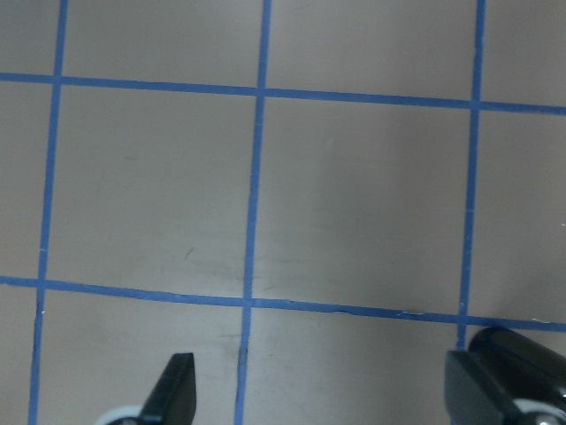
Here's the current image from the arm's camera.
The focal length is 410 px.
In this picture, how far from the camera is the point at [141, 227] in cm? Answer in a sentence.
I'd estimate 47.2cm.
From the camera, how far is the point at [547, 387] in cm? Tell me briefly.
About 32.8cm from the camera.
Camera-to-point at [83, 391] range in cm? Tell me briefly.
About 47.3cm from the camera.
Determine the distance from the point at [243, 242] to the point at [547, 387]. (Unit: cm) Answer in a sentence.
They're about 31.3cm apart.
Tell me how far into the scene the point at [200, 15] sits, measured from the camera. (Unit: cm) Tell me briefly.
Looks like 47.1cm.
